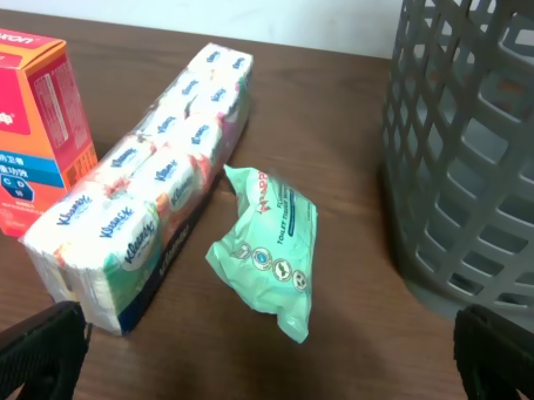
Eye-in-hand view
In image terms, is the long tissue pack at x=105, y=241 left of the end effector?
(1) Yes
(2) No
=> 1
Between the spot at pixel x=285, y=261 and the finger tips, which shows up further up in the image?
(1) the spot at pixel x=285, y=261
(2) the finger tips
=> 1
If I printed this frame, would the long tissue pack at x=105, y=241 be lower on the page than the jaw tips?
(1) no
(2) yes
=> 1
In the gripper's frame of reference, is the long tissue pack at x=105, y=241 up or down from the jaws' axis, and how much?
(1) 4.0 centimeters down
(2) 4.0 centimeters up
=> 1
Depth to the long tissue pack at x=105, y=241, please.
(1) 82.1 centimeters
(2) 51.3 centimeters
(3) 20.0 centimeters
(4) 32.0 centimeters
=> 3
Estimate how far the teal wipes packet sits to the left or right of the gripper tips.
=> 0.7 centimeters left
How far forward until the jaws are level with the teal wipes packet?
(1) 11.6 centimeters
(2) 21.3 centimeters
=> 1
